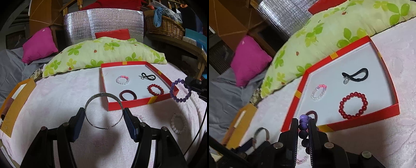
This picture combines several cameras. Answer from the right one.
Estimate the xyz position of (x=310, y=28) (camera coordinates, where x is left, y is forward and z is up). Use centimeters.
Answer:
(0.4, 55.9, 27.6)

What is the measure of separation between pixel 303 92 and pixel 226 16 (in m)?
1.110

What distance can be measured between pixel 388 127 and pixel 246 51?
1.037m

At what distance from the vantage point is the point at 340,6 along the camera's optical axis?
593 mm

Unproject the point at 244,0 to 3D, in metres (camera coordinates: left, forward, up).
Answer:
(0.711, 0.949, 0.929)

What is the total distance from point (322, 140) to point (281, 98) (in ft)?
1.507

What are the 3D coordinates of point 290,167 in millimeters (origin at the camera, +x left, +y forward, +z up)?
(13, 63, -53)

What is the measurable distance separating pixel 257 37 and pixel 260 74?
1.153ft

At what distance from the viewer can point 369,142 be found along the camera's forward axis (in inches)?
6.37

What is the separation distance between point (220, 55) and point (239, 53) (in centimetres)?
370.1

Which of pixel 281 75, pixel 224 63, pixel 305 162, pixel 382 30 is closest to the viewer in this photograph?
pixel 305 162

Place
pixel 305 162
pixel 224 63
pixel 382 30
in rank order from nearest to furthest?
pixel 305 162 → pixel 382 30 → pixel 224 63

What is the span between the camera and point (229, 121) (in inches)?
26.60

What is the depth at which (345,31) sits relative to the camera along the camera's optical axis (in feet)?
1.297

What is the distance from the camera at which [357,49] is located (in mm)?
366

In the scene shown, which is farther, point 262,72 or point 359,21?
point 262,72

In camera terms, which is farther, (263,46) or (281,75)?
(263,46)

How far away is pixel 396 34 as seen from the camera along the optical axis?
0.956 ft

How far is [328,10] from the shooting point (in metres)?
0.606

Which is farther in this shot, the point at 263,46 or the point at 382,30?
the point at 263,46

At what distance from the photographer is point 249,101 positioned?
752mm

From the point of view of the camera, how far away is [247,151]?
22.9 centimetres

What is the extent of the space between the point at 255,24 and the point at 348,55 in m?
0.989
